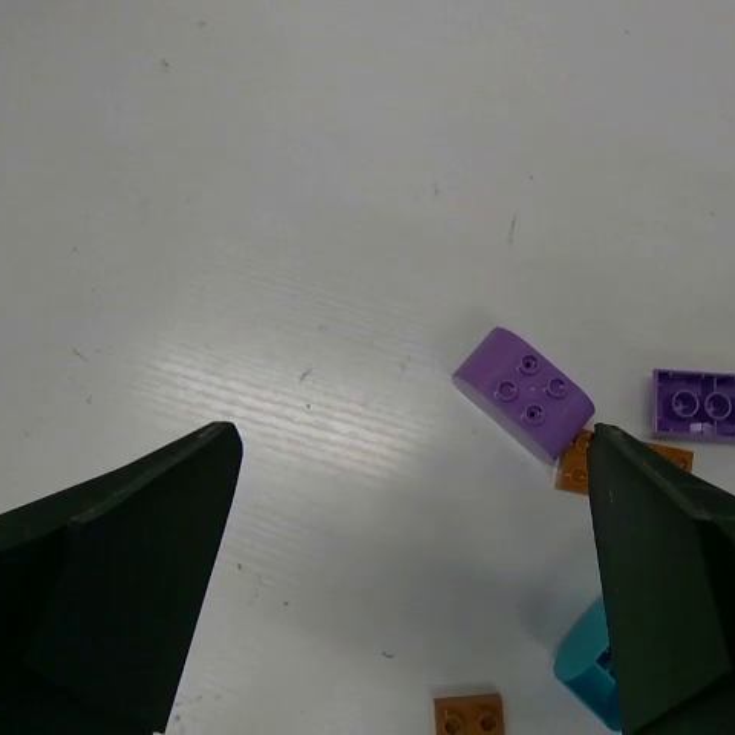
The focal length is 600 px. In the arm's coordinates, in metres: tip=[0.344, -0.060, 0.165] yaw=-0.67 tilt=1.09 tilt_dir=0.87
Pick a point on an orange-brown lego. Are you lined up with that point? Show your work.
Orange-brown lego: at (464, 708)
Where the gripper would land if lowered vertically: (395, 469)
Offset right in the picture ≈ 0.033 m
Offset up in the picture ≈ -0.108 m
Picture right, in the arm's axes = (cos(yaw), sin(yaw)) = (cos(-0.67), sin(-0.67)) = (0.784, -0.621)
Picture up, in the arm's axes = (-sin(yaw), cos(yaw)) = (0.621, 0.784)
Move = offset right × picture right + offset up × picture up = 0.033 × (0.784, -0.621) + (-0.108) × (0.621, 0.784) = (-0.041, -0.105) m
New position = tip + move = (0.344, -0.060) + (-0.041, -0.105) = (0.303, -0.165) m
Length of the move = √((-0.041)² + (-0.105)²) = 0.113 m
Lined up (within 0.02 m)? 0.113 ≥ 0.02, so no
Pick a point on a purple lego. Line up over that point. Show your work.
Purple lego: at (516, 386)
Where the gripper would land if lowered vertically: (395, 469)
Offset right in the picture ≈ 0.053 m
Offset up in the picture ≈ 0.034 m
Picture right, in the arm's axes = (cos(yaw), sin(yaw)) = (cos(-0.67), sin(-0.67)) = (0.784, -0.621)
Picture up, in the arm's axes = (-sin(yaw), cos(yaw)) = (0.621, 0.784)
Move = offset right × picture right + offset up × picture up = 0.053 × (0.784, -0.621) + 0.034 × (0.621, 0.784) = (0.063, -0.006) m
New position = tip + move = (0.344, -0.060) + (0.063, -0.006) = (0.407, -0.066) m
Length of the move = √(0.063² + (-0.006)²) = 0.063 m
Lined up already (within 0.02 m)? 0.063 ≥ 0.02, so no
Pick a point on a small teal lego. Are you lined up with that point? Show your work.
Small teal lego: at (584, 662)
Where the gripper would land if lowered vertically: (395, 469)
Offset right in the picture ≈ 0.080 m
Offset up in the picture ≈ -0.082 m
Picture right, in the arm's axes = (cos(yaw), sin(yaw)) = (cos(-0.67), sin(-0.67)) = (0.784, -0.621)
Picture up, in the arm's axes = (-sin(yaw), cos(yaw)) = (0.621, 0.784)
Move = offset right × picture right + offset up × picture up = 0.080 × (0.784, -0.621) + (-0.082) × (0.621, 0.784) = (0.012, -0.114) m
New position = tip + move = (0.344, -0.060) + (0.012, -0.114) = (0.356, -0.174) m
Length of the move = √(0.012² + (-0.114)²) = 0.115 m
Lined up (within 0.02 m)? 0.115 ≥ 0.02, so no
